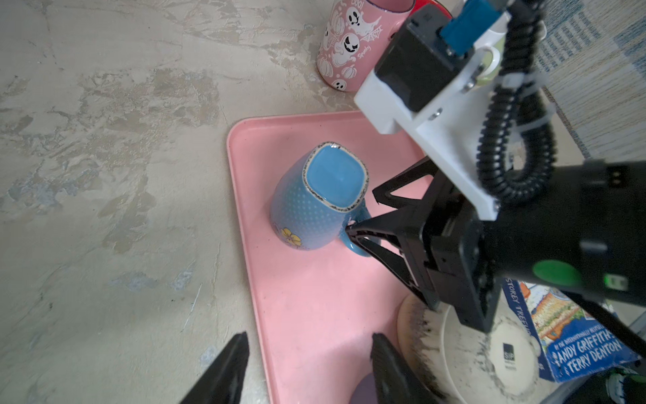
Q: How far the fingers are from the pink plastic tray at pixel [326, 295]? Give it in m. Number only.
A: 0.158
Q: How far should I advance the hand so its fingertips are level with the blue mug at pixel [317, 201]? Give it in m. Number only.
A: 0.083
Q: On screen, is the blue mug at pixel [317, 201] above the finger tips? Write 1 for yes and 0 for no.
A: 1
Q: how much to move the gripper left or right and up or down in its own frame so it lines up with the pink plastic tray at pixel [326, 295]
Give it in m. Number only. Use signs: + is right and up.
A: 0.020, -0.111
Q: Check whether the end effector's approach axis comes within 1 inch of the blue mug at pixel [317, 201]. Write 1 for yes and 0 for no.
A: 1
